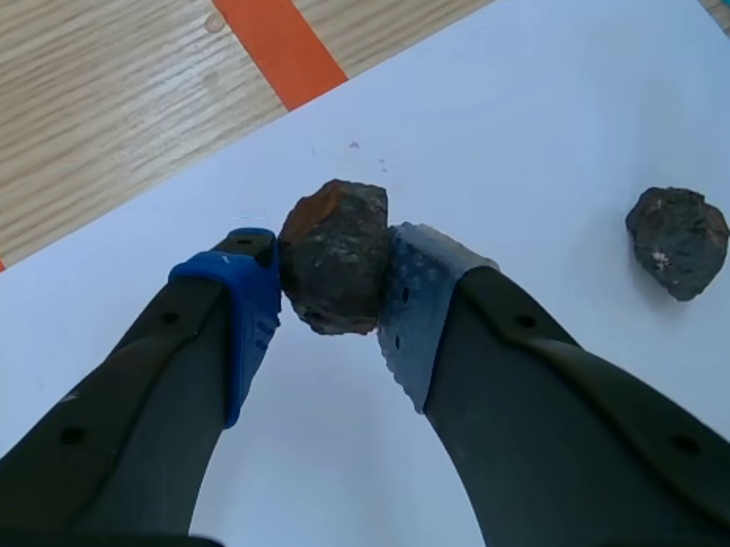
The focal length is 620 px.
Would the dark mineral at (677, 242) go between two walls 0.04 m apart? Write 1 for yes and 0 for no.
1

